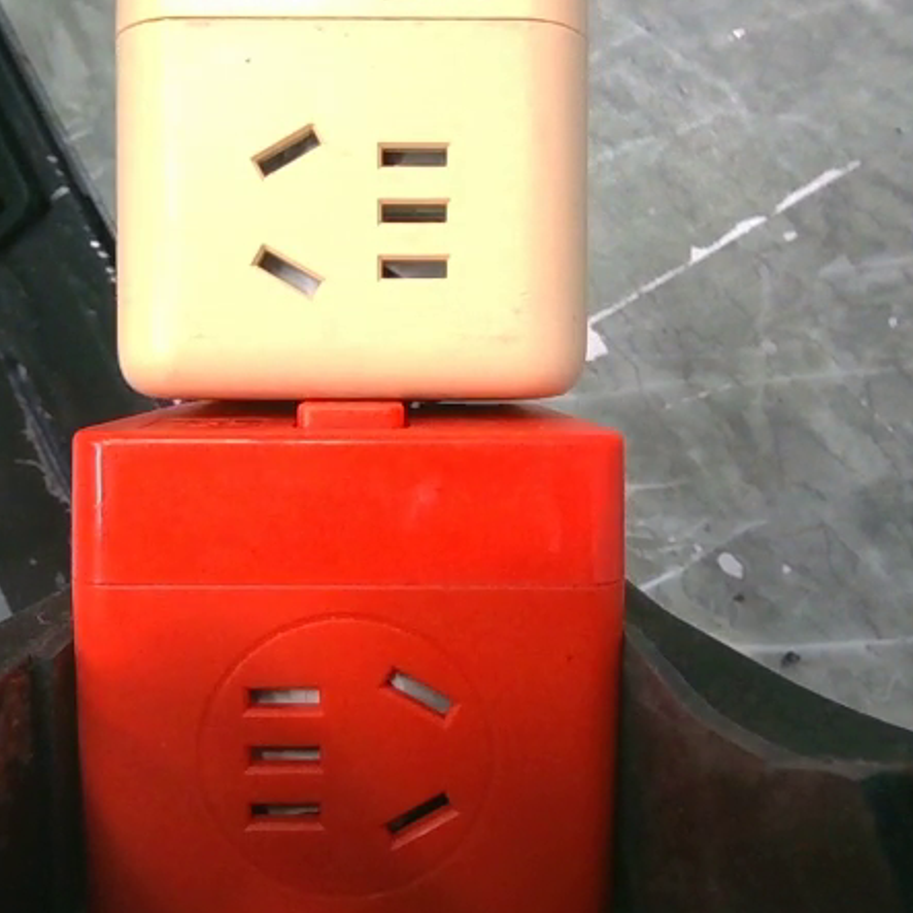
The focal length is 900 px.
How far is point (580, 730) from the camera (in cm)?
9.4
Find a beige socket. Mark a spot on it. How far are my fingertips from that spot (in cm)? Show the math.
Where the fingertips would meet: at (364, 551), depth: about 14.9 cm
Beige socket: at (349, 87), depth: about 9.9 cm
Ahead = object depth - fingertip depth = 9.9 - 14.9 = -5.0 cm
Right of the fingertips: about 0.0 cm
Down from the fingertips: about -5.7 cm
Straight-line distance = sqrt(ahead^2 + right^2 + down^2) = sqrt((-5.0)^2 + 0.0^2 + (-5.7)^2) = 7.6 cm
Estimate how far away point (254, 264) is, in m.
0.099
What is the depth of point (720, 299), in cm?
26.0
